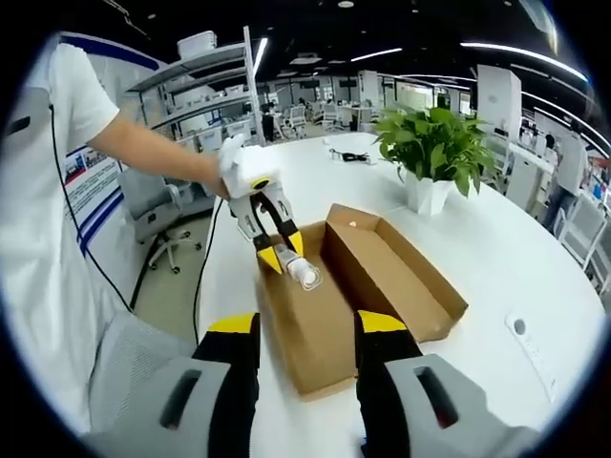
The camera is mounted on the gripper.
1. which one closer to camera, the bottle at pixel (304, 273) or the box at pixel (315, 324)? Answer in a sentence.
Between the bottle at pixel (304, 273) and the box at pixel (315, 324), the lens is nearest to the bottle.
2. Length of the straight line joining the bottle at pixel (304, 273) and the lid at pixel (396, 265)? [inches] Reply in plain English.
Straight-line distance, the bottle at pixel (304, 273) to the lid at pixel (396, 265): 8.7 in.
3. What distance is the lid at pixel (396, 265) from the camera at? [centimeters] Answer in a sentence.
From where the picture was taken, the lid at pixel (396, 265) is about 36.6 cm away.
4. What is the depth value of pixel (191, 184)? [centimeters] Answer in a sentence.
From the viewpoint of this photo, pixel (191, 184) is 208.6 cm away.
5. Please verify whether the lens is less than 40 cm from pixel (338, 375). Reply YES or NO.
YES
